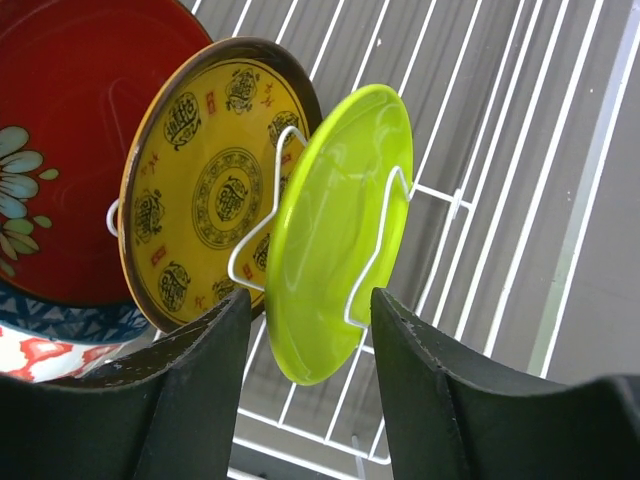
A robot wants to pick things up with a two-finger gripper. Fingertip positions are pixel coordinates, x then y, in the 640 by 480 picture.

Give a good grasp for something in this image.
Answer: [[229, 194], [407, 264]]

